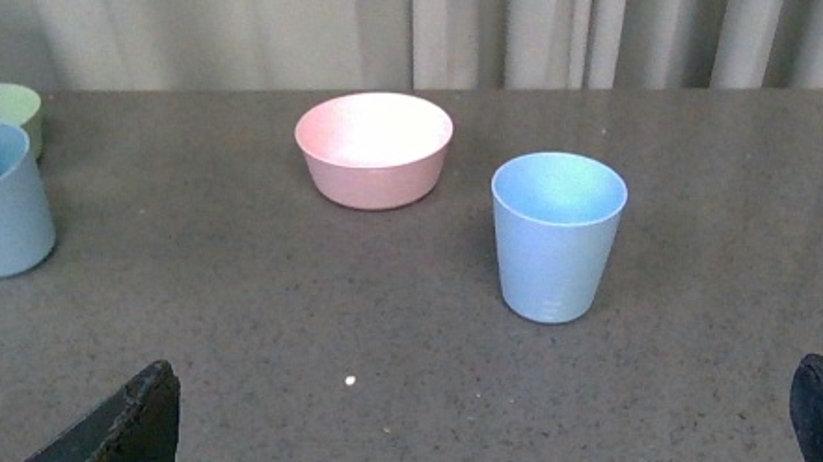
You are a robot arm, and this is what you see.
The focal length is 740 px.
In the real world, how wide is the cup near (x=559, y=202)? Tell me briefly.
Looks like 67 mm.
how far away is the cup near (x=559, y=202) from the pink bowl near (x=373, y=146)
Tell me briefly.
~216 mm
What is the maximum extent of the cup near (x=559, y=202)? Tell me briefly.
It comes to about 106 mm.
